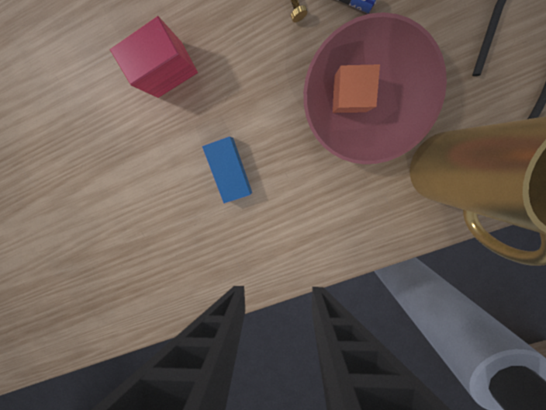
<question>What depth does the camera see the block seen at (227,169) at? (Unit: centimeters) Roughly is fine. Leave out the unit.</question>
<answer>22</answer>
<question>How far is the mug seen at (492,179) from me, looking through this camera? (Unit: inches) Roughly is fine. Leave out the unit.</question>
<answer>5</answer>
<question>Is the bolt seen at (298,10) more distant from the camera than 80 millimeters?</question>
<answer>yes</answer>
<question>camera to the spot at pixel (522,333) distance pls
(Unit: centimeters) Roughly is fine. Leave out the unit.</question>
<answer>121</answer>
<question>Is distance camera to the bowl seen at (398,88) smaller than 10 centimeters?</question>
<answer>no</answer>
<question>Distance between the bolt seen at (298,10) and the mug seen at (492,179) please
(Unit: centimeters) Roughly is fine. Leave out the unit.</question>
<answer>20</answer>
